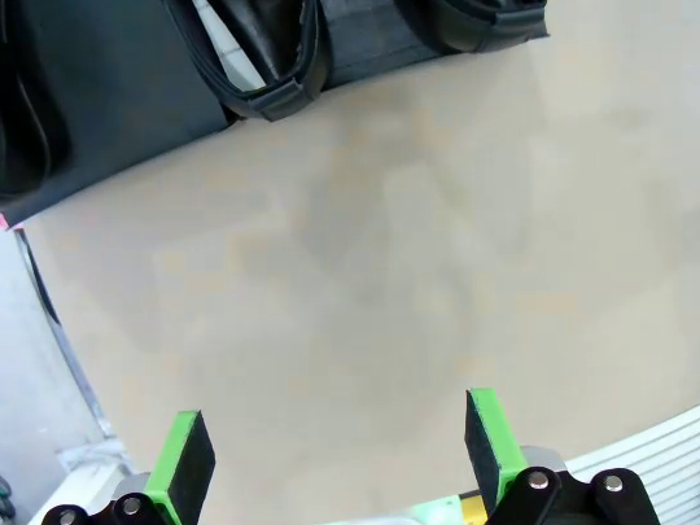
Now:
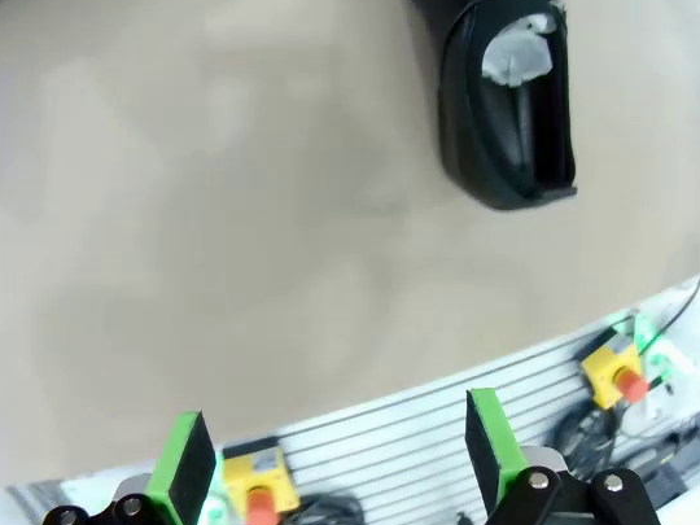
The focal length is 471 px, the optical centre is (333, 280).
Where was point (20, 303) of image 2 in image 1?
[344, 371]
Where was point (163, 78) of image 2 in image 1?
[497, 186]
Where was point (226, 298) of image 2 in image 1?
[530, 363]
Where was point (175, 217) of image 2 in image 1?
[500, 299]
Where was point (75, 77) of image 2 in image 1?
[419, 178]
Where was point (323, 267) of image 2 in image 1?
[602, 336]
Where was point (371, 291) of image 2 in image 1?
[631, 353]
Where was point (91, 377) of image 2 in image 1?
[401, 432]
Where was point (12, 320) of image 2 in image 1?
[332, 385]
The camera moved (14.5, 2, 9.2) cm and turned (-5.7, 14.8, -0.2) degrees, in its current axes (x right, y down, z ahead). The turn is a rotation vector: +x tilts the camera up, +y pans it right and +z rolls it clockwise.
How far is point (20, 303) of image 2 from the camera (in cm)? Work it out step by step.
In image 1: (344, 371)
Lens distortion: too large to triangulate
Depth ~ 30.3 cm
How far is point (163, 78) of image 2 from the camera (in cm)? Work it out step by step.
In image 1: (497, 186)
Lens distortion: too large to triangulate
Depth ~ 26.9 cm
